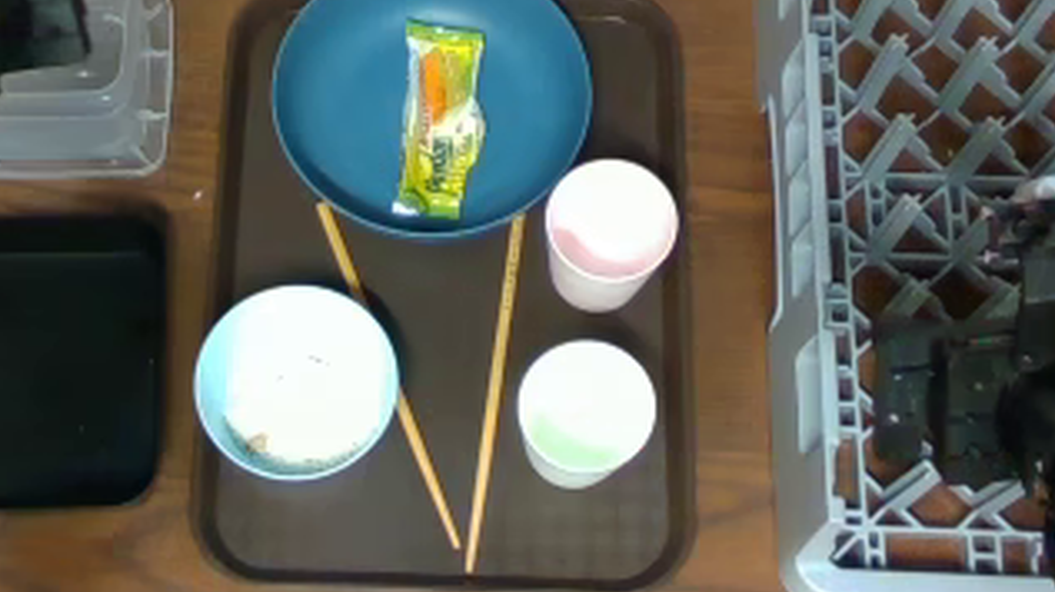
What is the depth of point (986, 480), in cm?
65.4
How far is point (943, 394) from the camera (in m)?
0.64
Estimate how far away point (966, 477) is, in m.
0.65
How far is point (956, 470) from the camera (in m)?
0.65
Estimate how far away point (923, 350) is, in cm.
65.1
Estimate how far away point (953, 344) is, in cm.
63.4
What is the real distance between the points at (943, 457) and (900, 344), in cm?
5.2
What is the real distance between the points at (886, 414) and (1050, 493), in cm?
8.4
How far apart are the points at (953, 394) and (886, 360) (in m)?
0.03
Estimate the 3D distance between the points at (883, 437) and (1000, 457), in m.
0.05
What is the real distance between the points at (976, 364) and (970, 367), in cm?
0.3
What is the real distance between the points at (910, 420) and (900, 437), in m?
0.01
